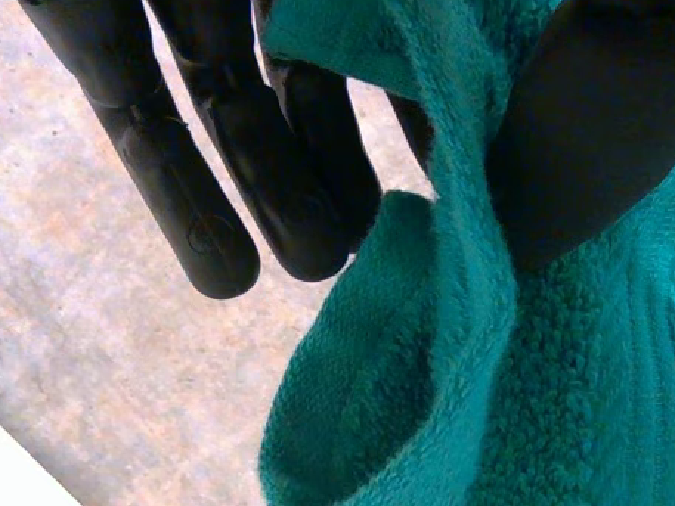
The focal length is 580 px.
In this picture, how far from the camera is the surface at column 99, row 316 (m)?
0.618
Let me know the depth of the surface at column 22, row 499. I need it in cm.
55.5
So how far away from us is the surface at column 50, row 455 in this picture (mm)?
612
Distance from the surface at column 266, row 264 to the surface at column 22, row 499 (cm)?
32.5
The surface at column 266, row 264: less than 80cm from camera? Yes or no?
Yes.
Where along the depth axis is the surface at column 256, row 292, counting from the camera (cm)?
64.2
